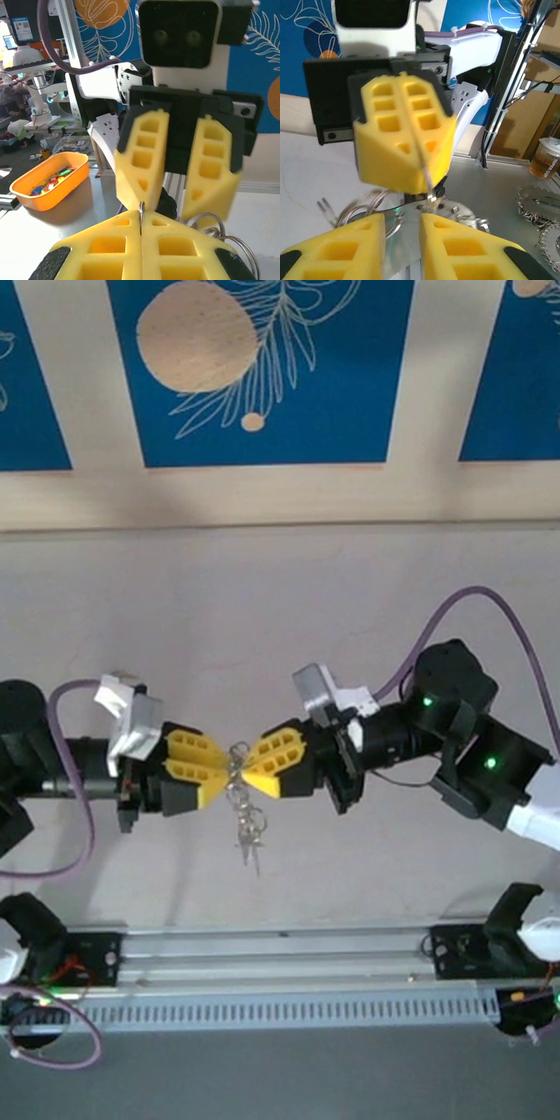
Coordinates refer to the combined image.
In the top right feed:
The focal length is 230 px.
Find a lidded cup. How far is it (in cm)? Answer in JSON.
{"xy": [550, 158], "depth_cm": 75.3}
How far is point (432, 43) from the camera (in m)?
0.316
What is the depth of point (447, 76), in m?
0.170
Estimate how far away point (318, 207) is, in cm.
53.5
